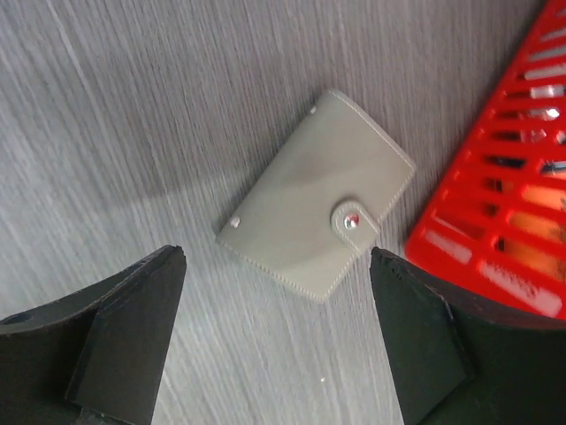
**Question:** What is the lateral distance, with direction, from the gripper tips to the taupe card holder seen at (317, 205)? Report lengths in inches.
**Answer:** right: 0.9

**Question:** How much farther forward along the gripper's axis is the taupe card holder than the fingertips? Report lengths in inches. Digits only.
**Answer:** 1.9

